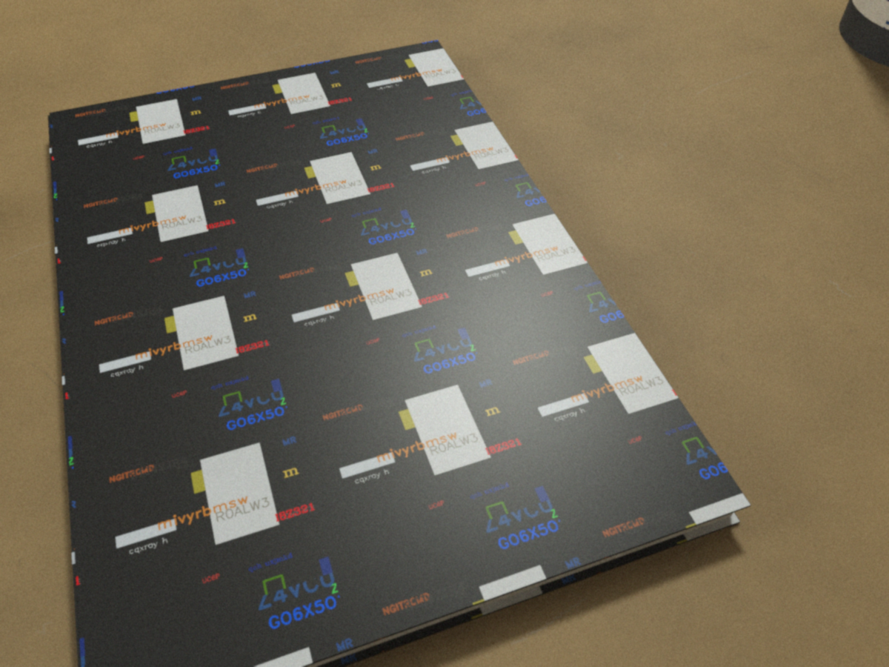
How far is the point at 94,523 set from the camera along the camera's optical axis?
19.2 cm

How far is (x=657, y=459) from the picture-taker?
0.20 m

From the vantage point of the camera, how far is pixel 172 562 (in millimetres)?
186

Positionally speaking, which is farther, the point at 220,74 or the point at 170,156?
the point at 220,74

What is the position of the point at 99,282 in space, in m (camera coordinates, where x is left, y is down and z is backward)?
(0.109, -0.016, -0.245)

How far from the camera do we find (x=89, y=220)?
0.863 feet

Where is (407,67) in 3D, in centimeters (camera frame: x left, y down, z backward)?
(1.5, -11.1, -32.4)

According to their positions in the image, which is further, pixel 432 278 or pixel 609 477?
pixel 432 278

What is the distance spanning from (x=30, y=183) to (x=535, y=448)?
217 millimetres

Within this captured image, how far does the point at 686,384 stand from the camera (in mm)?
232

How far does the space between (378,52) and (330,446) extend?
7.71 inches

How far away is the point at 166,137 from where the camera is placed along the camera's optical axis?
293 millimetres

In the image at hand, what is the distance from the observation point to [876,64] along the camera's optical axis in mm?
345

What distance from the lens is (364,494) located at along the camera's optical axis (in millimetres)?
197

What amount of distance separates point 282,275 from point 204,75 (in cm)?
14.1

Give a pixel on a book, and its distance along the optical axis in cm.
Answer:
(340, 374), 22.2 cm

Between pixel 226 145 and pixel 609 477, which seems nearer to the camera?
pixel 609 477

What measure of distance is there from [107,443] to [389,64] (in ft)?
0.65
